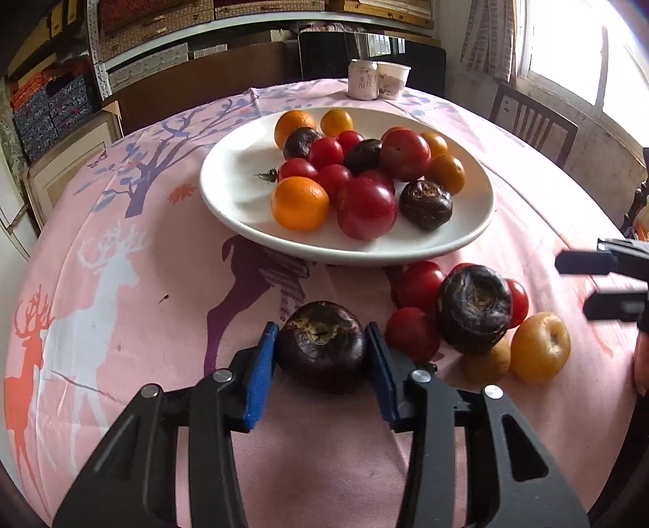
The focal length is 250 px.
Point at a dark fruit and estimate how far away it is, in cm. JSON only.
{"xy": [319, 347], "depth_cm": 10.2}
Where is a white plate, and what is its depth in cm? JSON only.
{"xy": [233, 193], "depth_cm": 18.6}
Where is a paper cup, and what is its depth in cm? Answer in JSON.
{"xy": [393, 76], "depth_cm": 39.5}
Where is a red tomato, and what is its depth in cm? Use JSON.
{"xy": [411, 332], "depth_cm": 10.9}
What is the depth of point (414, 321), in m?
0.110
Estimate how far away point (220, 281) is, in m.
0.153
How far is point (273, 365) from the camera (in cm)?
11.3
